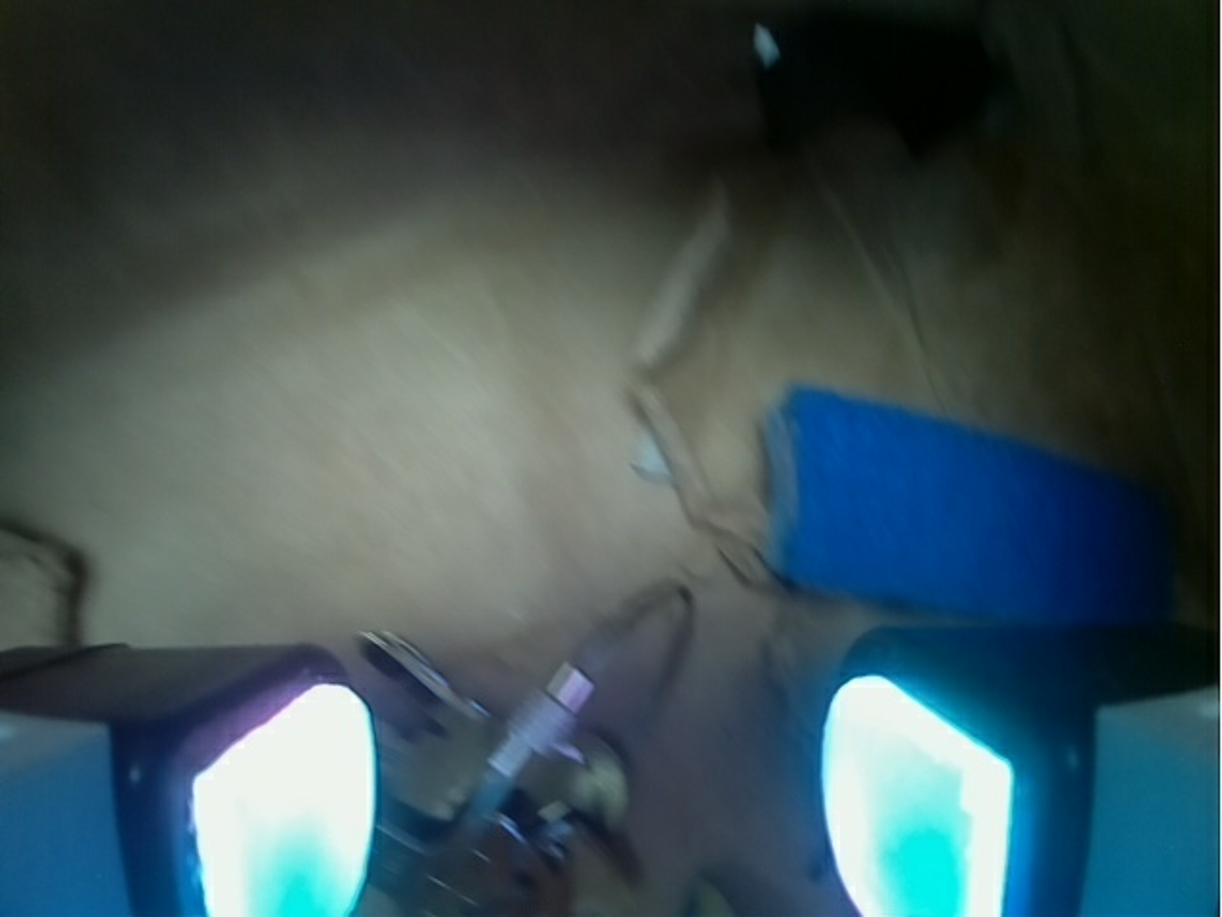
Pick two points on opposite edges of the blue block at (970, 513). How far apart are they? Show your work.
True size ~ 2.6 cm
Endpoints: (952, 611), (985, 435)
Size in the image = sqrt((985 - 952)**2 + (611 - 435)**2) = 179 px
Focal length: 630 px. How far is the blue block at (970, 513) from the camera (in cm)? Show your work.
Depth = focal length * true size / size in the image = 630 * 2.6 / 179 = 9.2 cm
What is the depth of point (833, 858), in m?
0.104
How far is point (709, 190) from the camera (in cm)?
11.4
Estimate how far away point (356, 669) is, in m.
0.097
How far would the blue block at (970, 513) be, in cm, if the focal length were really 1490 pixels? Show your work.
Depth = focal length * true size / size in the image = 1490 * 2.6 / 179 = 21.6 cm
